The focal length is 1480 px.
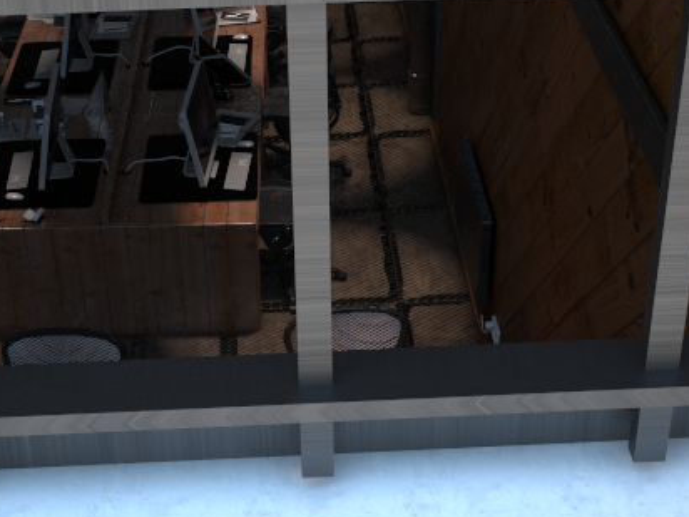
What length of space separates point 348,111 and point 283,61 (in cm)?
104

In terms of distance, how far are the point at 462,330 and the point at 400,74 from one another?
3495mm

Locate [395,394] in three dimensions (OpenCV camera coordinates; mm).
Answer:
(90, 240, 2617)

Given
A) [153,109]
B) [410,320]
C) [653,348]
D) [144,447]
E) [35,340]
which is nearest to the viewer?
[653,348]

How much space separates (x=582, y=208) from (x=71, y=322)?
3.74m

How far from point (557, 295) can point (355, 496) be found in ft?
12.8

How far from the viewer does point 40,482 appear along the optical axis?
9.16ft

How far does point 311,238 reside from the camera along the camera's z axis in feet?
8.12

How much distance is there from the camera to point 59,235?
831 centimetres

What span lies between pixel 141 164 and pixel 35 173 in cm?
63

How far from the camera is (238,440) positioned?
111 inches

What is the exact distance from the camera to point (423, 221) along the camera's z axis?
32.0 feet

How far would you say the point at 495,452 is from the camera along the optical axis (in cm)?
286

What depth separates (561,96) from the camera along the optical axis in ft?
20.7

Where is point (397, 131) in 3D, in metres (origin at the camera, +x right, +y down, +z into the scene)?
(0.38, -0.92, 10.85)

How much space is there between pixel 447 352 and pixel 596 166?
10.2ft

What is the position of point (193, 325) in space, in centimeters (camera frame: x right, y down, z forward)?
(-89, 39, 866)

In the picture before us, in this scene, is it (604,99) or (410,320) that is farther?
(410,320)

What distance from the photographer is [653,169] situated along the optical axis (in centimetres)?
466

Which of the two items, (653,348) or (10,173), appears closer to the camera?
(653,348)

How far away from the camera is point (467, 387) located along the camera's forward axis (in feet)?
8.63

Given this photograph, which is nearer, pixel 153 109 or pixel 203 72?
pixel 203 72

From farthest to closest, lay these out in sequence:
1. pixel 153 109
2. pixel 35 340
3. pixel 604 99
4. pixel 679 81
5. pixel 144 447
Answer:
pixel 153 109 → pixel 35 340 → pixel 604 99 → pixel 144 447 → pixel 679 81
